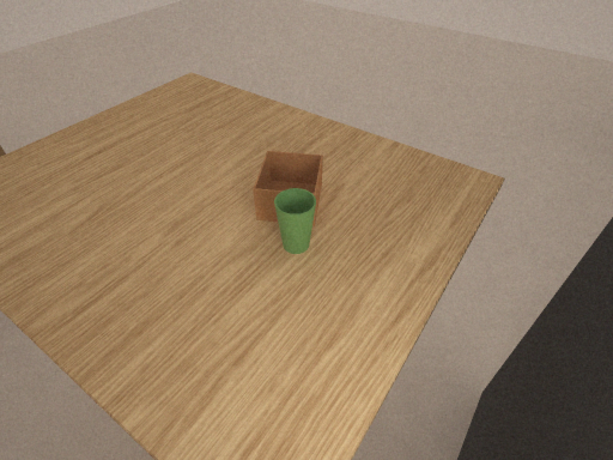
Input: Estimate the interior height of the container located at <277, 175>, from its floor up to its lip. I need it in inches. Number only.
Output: 3.1
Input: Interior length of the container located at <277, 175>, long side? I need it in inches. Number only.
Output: 5.2
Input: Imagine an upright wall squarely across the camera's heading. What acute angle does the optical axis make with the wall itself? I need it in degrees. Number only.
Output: 46
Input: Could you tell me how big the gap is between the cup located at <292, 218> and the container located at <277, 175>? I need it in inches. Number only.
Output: 0.9
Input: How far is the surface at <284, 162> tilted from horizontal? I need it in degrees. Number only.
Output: 90
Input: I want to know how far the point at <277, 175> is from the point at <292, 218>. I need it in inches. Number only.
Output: 10.0
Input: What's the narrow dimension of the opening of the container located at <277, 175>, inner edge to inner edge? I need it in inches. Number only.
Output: 4.6
